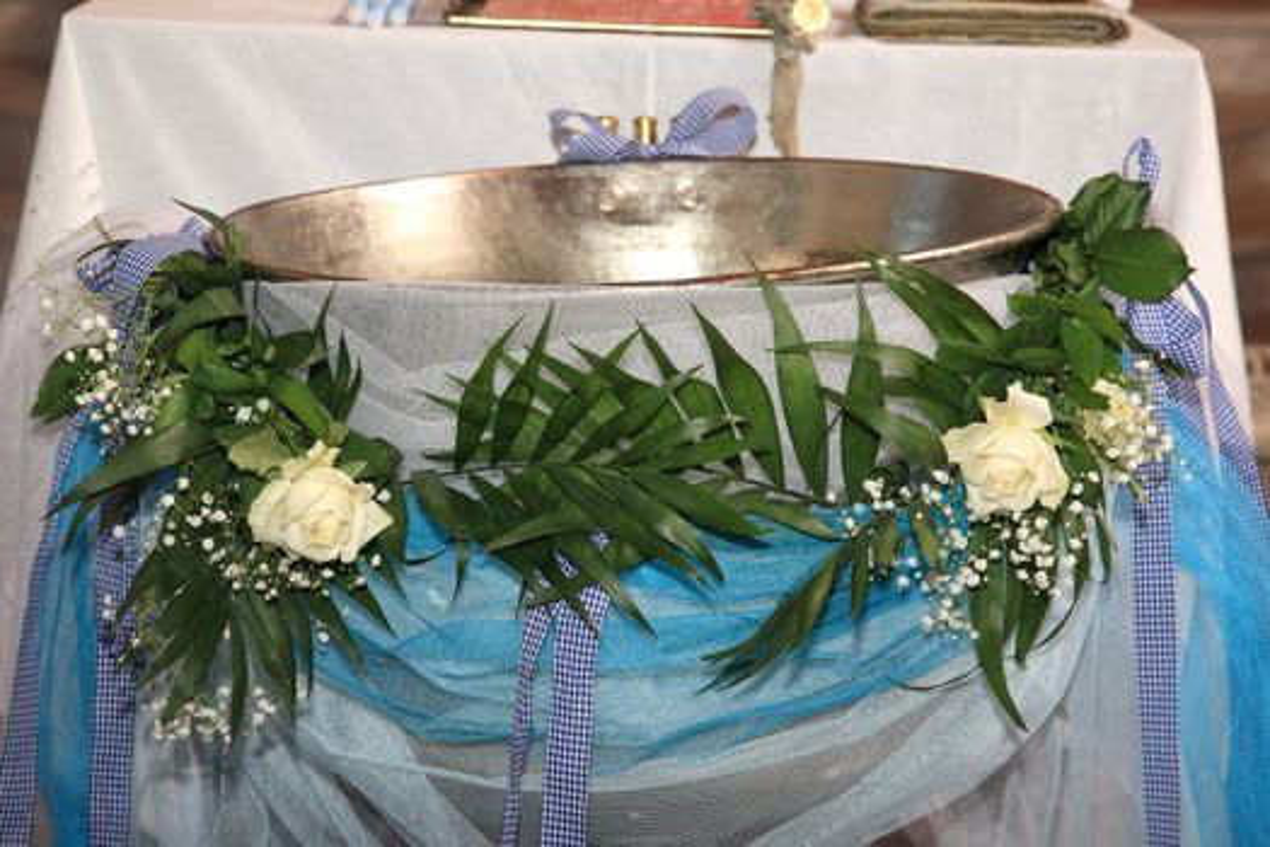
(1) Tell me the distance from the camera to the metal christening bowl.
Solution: 8.3ft
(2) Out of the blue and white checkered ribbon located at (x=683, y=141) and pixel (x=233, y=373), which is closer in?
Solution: Pixel (x=233, y=373)
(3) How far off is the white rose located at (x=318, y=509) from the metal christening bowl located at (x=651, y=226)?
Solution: 2.3ft
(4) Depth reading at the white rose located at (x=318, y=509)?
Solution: 6.3ft
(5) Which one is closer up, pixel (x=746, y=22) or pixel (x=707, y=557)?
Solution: Pixel (x=707, y=557)
